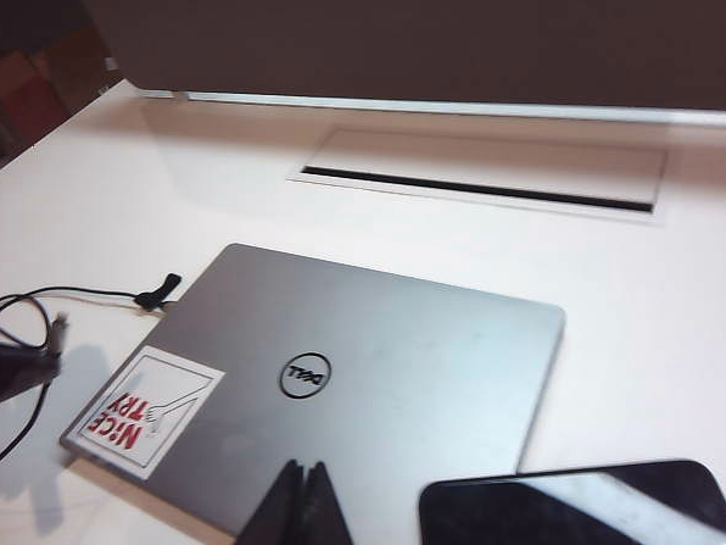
The phone at <586, 516> — depth?
=> Somewhere near 0.306 m.
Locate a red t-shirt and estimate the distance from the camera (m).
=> I don't see any red t-shirt in this image.
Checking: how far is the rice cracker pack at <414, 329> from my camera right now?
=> I'd need a view that shows the rice cracker pack, and this one doesn't.
